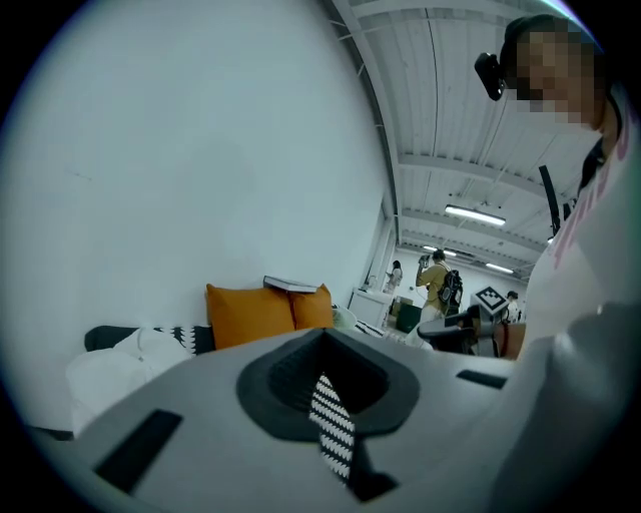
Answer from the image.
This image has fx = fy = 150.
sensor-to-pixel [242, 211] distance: 19 inches
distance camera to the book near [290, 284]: 25 inches
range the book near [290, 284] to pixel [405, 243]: 207 inches
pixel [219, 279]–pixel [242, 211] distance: 10 inches
